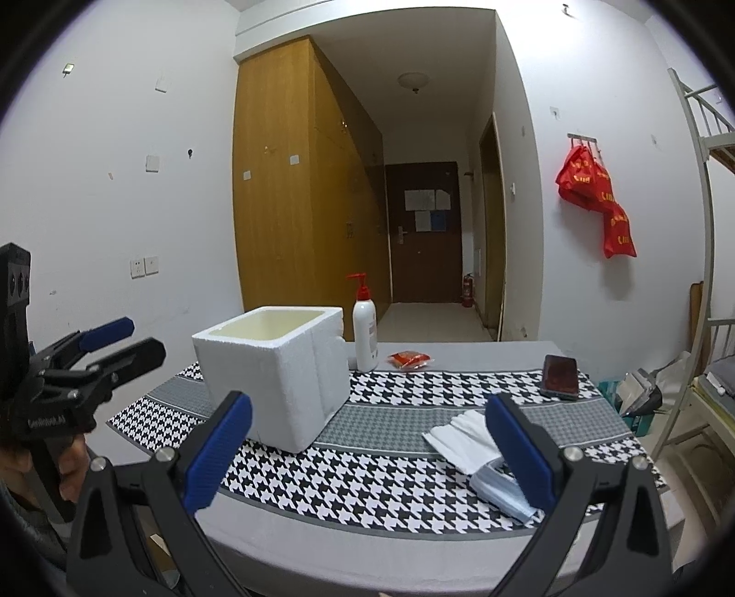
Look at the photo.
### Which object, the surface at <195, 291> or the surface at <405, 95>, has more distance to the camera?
the surface at <405, 95>

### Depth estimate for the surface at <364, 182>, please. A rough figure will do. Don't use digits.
two hundred sixty-nine centimetres

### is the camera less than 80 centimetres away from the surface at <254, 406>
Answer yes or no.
yes

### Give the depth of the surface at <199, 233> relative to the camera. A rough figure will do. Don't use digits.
one hundred thirty-eight centimetres

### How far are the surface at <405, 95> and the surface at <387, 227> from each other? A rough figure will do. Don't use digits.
one hundred ninety-seven centimetres

